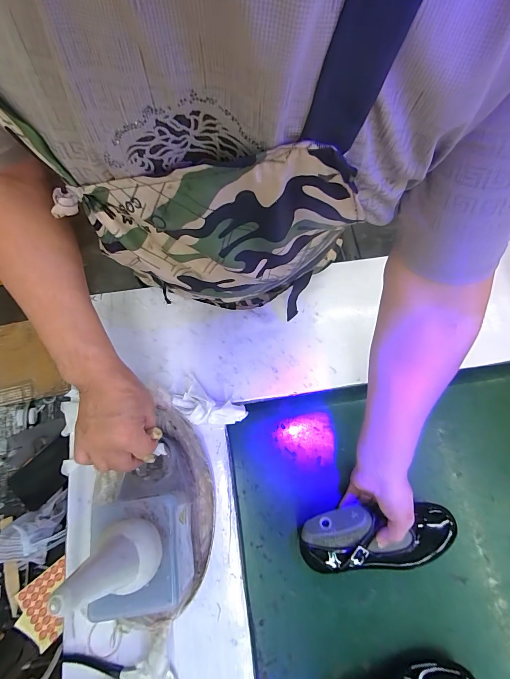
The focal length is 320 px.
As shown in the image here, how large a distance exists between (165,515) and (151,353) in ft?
0.914

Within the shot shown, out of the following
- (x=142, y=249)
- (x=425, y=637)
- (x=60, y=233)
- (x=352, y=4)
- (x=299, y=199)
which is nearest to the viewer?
(x=352, y=4)

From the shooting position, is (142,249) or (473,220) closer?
(473,220)

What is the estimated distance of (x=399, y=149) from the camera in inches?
6.95

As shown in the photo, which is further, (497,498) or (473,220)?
(497,498)

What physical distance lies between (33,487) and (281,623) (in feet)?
1.604

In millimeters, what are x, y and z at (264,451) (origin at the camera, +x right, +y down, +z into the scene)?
(16, 197, 564)

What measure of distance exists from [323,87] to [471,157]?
10.5 cm

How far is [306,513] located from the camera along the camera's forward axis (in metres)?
0.536

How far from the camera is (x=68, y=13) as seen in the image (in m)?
0.137

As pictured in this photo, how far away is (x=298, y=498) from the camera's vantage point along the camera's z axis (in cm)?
54.5

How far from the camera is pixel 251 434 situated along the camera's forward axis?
1.877ft

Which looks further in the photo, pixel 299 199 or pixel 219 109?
pixel 299 199

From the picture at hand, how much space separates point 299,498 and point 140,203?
509mm

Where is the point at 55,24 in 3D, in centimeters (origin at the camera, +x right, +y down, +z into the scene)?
(-8.7, -13.8, 14.1)

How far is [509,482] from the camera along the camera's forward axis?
0.584 metres

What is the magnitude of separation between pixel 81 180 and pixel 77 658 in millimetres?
585

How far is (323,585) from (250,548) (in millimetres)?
129

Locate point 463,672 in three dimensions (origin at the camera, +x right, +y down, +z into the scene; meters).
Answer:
(0.299, 0.479, 0.461)

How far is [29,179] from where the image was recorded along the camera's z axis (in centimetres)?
32.7

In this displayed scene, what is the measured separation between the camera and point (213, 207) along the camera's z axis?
0.739 feet

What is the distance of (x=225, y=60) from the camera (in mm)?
147

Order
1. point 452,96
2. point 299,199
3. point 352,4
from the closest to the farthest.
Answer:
point 352,4
point 452,96
point 299,199
